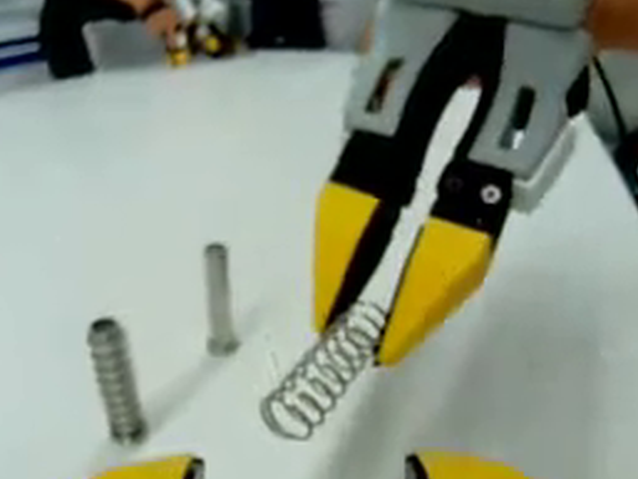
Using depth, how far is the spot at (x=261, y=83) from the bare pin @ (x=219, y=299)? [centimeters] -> 87.7 centimeters.
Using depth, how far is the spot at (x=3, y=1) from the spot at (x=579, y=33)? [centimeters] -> 250.3 centimeters.
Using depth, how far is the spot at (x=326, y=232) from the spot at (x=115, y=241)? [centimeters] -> 25.4 centimeters.
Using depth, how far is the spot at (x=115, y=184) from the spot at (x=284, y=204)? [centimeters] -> 17.0 centimeters.
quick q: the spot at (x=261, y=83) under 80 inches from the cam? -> Yes.
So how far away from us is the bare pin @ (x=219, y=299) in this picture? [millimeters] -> 248 millimeters.
